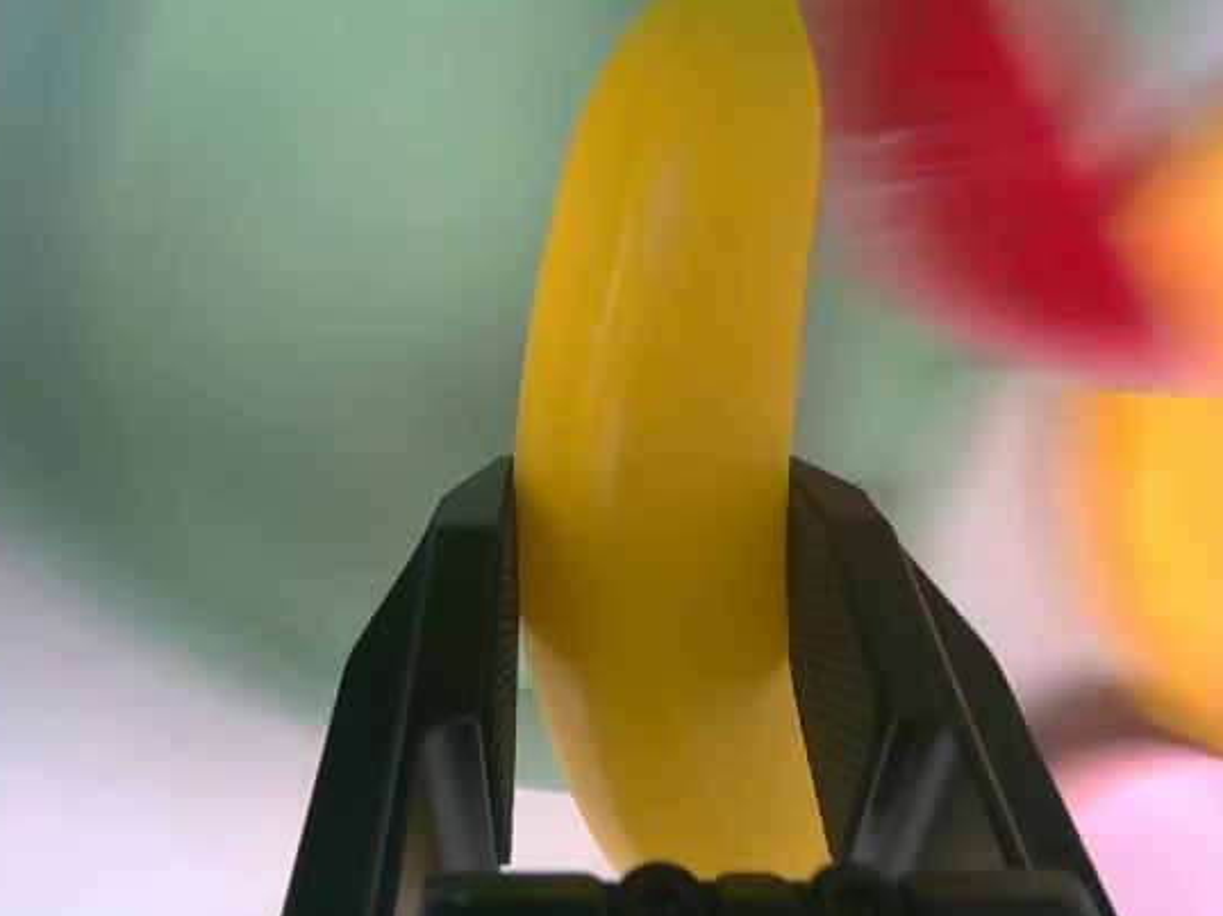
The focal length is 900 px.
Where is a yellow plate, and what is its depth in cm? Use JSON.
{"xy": [658, 405], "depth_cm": 10.7}
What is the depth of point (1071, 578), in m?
0.248
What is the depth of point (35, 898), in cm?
18.8
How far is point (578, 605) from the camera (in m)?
0.114
